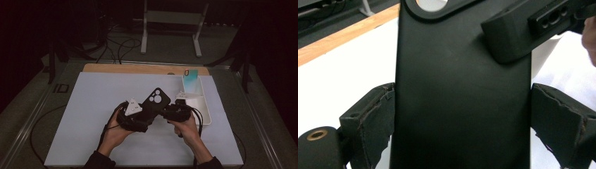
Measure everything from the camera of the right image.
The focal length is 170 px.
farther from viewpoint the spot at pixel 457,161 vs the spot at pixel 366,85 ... the spot at pixel 366,85
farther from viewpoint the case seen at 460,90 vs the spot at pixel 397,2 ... the spot at pixel 397,2
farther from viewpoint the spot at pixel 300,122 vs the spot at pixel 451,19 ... the spot at pixel 300,122
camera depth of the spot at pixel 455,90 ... 9cm
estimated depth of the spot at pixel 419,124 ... 9cm
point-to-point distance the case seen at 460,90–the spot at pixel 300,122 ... 28cm
